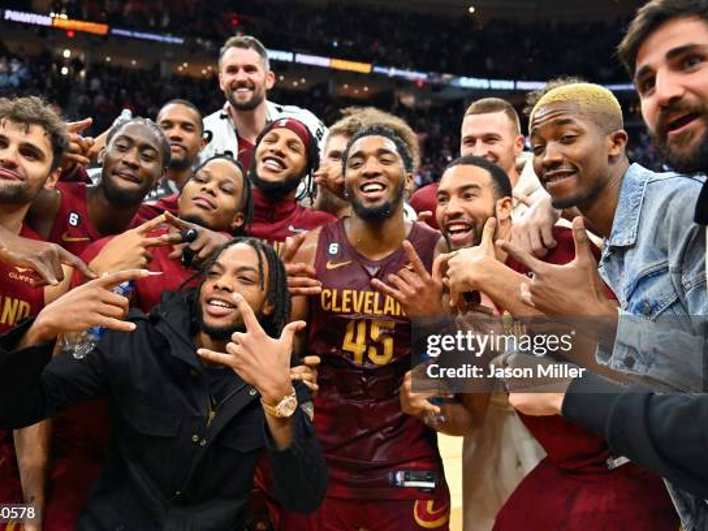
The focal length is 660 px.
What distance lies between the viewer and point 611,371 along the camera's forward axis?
2.05 m

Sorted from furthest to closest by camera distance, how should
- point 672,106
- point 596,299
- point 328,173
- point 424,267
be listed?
point 328,173
point 424,267
point 596,299
point 672,106

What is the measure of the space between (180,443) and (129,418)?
0.22m

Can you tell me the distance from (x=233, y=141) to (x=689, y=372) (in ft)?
14.5

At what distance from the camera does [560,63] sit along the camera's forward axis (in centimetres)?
2686

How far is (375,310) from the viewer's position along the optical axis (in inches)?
124

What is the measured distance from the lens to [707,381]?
1685 mm

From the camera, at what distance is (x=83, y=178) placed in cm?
411

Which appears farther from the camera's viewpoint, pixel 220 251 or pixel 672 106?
pixel 220 251

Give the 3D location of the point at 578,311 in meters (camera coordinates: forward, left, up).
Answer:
(2.13, -0.71, -0.15)

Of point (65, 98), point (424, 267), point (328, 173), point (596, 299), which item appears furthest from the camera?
point (65, 98)

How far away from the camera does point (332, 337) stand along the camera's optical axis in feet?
10.5

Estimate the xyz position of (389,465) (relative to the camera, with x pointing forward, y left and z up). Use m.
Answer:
(3.02, -0.16, -0.91)

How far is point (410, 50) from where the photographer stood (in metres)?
27.1

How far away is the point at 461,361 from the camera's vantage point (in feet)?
8.55

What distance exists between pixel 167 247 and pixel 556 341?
189cm

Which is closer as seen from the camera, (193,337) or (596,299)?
(596,299)

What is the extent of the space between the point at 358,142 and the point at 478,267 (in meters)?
1.30

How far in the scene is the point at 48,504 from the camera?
2731mm

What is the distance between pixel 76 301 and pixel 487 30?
2840cm

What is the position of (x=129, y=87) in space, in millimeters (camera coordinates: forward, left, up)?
(21409, 7298, 5774)

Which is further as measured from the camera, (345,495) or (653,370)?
(345,495)

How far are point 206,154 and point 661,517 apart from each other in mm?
4287
